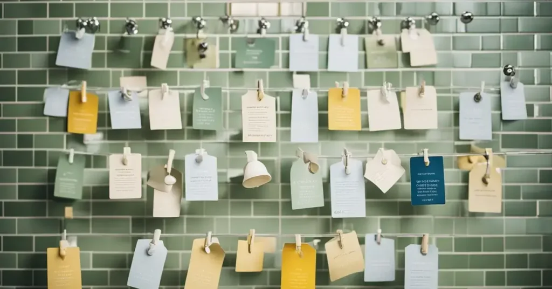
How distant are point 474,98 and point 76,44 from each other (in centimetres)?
146

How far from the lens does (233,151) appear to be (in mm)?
1705

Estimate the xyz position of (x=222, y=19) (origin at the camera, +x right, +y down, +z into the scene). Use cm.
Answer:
(-20, -46, 171)

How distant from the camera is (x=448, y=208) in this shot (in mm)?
1715

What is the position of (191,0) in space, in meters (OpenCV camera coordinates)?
(-0.31, -0.53, 1.71)

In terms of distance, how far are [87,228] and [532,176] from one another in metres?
1.65

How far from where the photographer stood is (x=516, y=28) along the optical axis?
5.67 ft

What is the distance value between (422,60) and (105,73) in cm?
116

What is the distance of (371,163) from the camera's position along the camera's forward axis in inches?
65.0

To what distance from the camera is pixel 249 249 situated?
165 centimetres

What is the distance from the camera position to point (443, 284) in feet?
5.62

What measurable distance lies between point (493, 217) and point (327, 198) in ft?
2.03

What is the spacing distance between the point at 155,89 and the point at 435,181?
3.44 ft

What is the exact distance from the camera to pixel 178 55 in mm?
1715

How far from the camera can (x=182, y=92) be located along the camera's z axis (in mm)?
1707

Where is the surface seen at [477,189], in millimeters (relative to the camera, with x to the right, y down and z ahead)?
(725, 162, 1674)

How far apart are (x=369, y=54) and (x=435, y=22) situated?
273mm

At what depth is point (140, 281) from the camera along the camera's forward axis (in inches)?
63.7
